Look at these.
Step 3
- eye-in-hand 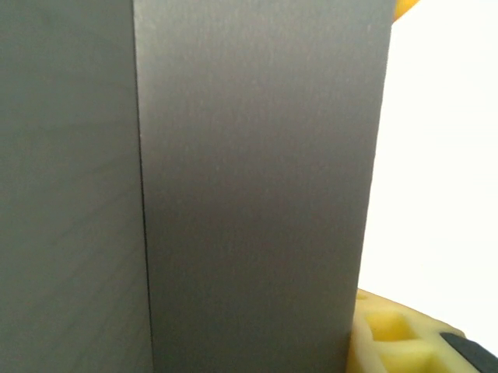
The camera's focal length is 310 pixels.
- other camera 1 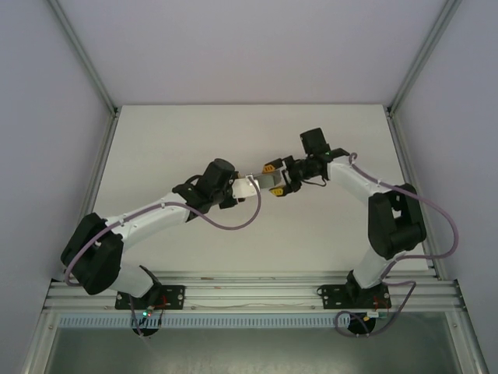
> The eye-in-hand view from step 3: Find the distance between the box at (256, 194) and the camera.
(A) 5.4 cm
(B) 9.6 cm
(A) 5.4 cm
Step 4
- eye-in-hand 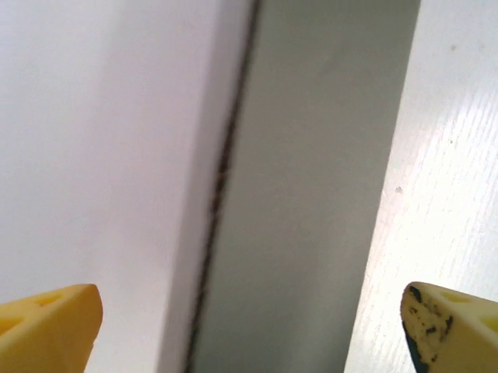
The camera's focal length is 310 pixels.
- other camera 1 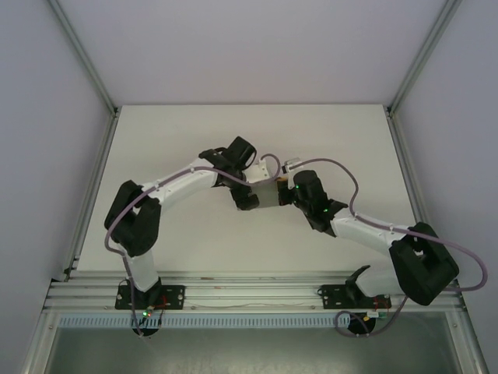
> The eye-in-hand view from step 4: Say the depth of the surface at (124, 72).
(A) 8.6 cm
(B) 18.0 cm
(B) 18.0 cm
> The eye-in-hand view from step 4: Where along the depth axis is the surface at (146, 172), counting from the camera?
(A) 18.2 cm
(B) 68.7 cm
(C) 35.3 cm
(A) 18.2 cm
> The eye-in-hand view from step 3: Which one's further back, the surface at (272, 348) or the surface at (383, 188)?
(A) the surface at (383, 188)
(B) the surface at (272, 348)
(A) the surface at (383, 188)
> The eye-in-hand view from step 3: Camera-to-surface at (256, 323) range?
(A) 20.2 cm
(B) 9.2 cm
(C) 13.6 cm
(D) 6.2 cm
(D) 6.2 cm
